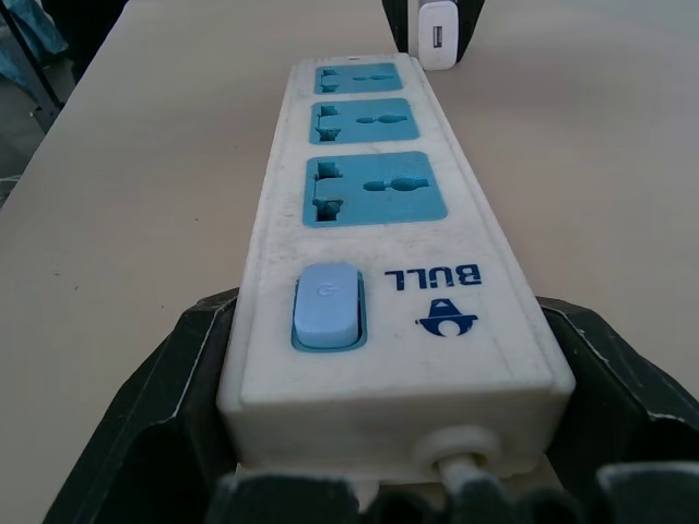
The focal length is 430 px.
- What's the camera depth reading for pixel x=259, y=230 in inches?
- 3.7 inches.
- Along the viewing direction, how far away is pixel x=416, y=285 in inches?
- 3.1 inches.
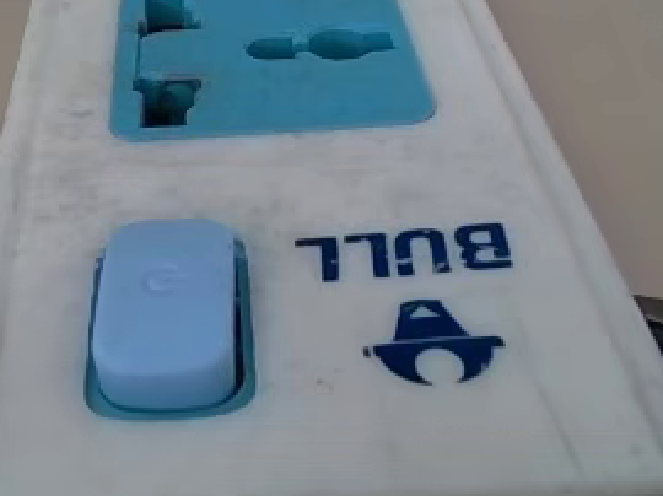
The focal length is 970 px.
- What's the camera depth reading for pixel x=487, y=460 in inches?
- 2.7 inches.
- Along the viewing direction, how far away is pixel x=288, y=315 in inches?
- 3.0 inches.
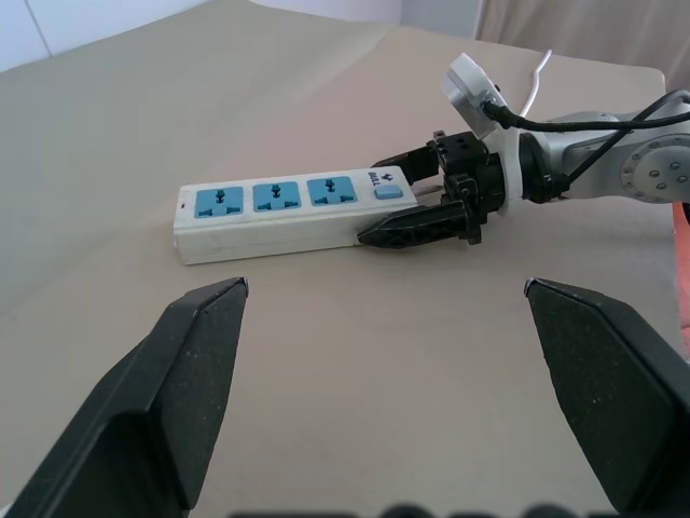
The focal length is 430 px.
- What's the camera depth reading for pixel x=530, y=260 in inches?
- 12.4 inches.
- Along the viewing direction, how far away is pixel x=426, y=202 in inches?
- 14.1 inches.
